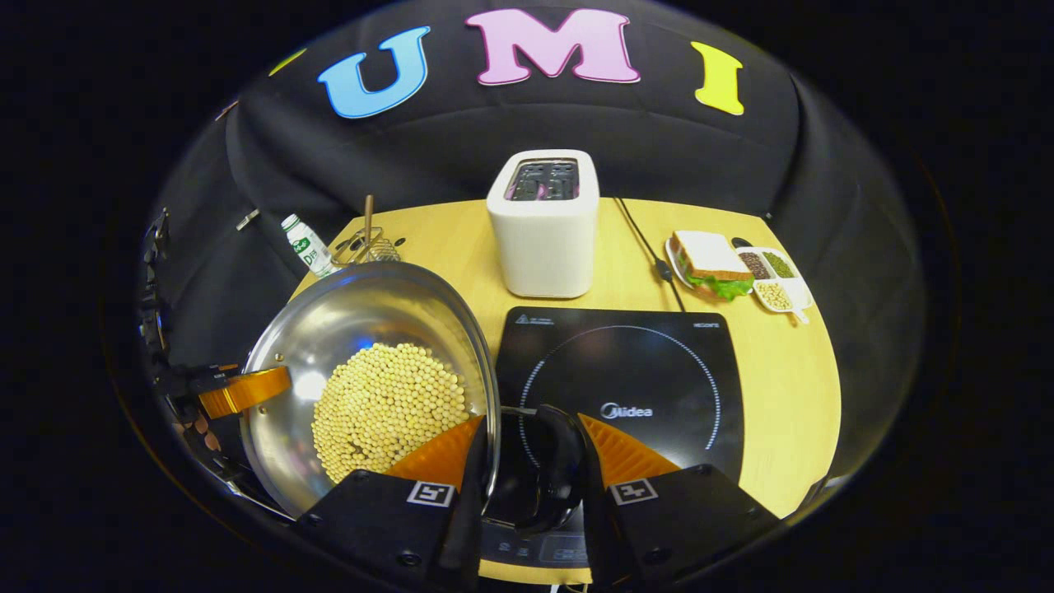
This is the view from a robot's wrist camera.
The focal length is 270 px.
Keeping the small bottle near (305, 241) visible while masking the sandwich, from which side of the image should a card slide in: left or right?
Right.
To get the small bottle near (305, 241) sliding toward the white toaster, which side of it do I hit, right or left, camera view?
Left.
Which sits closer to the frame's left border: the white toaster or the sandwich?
The white toaster.
